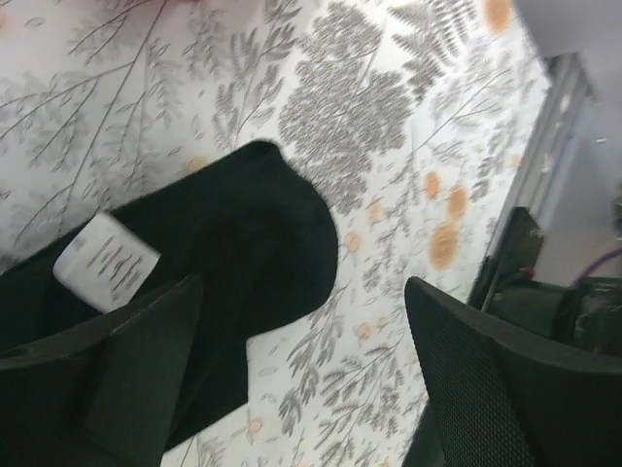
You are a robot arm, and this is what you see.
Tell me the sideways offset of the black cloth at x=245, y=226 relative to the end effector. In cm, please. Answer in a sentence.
For the fingers to line up with the black cloth at x=245, y=226, the hand should shift 2.3 cm left.

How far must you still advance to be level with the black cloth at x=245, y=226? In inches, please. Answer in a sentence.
Along where the gripper points, the separation between its tips and the black cloth at x=245, y=226 is 0.9 in.

